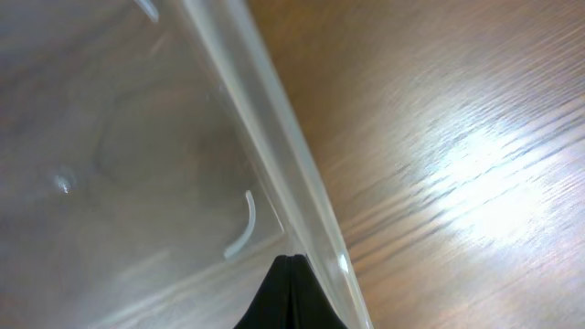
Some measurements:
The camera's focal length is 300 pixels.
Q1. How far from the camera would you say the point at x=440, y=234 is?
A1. 184 mm.

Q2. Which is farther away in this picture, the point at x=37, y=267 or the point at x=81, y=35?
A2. The point at x=37, y=267.

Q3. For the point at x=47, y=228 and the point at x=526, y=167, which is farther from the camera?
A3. The point at x=526, y=167.

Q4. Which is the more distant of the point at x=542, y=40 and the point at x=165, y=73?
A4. The point at x=542, y=40.

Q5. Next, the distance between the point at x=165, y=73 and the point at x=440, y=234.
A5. 179 mm.

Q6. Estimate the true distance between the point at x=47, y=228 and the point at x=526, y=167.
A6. 270 mm.

